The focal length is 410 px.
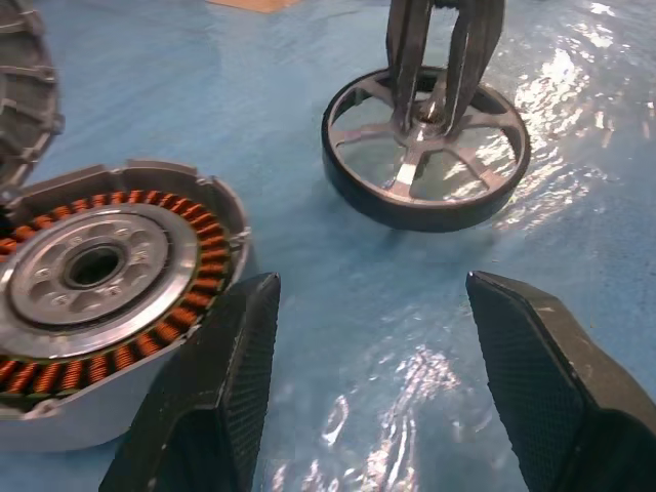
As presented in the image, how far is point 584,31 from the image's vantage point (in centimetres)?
35.9

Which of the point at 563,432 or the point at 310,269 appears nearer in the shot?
the point at 563,432

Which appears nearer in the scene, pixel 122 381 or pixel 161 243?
pixel 122 381

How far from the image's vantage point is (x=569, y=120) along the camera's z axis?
24.4cm

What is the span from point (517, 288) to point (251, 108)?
219mm

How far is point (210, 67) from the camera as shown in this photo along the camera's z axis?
306mm

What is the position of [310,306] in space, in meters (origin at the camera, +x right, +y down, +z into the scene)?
(-0.007, 0.021, 0.149)

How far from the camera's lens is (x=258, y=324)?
8.8cm

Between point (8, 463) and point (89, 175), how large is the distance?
0.307ft

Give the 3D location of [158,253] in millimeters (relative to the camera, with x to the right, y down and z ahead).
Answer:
(-52, 1, 122)

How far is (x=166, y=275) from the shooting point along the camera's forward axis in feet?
0.384

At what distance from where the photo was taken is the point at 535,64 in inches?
12.02

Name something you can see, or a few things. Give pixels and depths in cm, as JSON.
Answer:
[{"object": "lid", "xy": [24, 103], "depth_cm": 14.2}]

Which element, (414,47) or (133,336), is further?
(414,47)

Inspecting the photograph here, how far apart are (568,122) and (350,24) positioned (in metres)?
0.226

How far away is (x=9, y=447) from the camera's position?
0.095 metres

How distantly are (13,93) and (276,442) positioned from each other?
14.7 cm

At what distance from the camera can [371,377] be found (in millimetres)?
129
